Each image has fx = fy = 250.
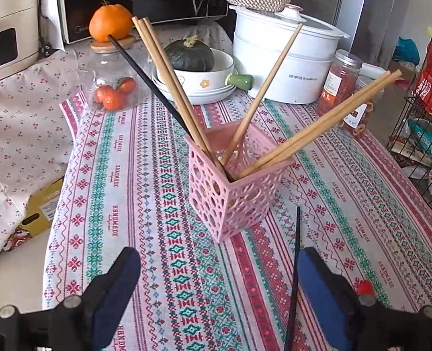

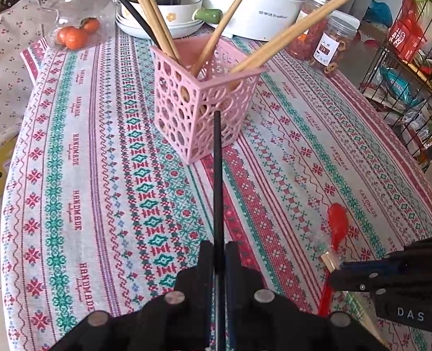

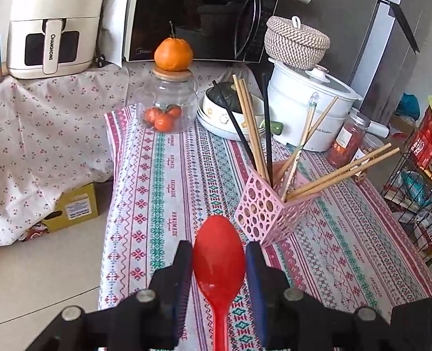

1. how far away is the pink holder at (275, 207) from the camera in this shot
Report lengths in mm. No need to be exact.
Roughly 290 millimetres
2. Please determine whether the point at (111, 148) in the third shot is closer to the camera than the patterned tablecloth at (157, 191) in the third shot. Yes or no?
No
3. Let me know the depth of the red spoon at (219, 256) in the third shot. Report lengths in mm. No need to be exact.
Roughly 118 millimetres
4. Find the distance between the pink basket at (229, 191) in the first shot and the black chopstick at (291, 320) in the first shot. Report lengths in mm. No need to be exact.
Roughly 143 millimetres
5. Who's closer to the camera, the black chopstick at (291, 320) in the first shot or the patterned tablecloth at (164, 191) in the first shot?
The black chopstick
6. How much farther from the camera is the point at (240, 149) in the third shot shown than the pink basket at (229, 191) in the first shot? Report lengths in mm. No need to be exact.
336 millimetres
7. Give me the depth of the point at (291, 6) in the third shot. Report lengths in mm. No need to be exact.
Roughly 752 millimetres
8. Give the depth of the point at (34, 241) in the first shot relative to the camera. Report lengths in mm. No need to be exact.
Roughly 537 millimetres
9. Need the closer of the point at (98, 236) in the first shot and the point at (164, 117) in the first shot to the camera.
The point at (98, 236) in the first shot
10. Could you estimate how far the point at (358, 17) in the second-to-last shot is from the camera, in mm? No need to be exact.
Roughly 931 millimetres
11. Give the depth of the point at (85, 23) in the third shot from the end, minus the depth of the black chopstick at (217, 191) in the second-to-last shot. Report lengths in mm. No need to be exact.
244 millimetres
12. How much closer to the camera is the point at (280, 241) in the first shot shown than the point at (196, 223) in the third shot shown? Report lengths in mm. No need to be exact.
83 millimetres
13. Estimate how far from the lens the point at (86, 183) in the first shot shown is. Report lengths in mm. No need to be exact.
Roughly 301 millimetres
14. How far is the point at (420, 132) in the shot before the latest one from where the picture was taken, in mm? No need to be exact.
Roughly 436 millimetres
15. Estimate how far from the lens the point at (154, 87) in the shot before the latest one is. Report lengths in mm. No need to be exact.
Roughly 310 millimetres
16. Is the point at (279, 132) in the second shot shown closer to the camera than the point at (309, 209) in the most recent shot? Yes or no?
Yes
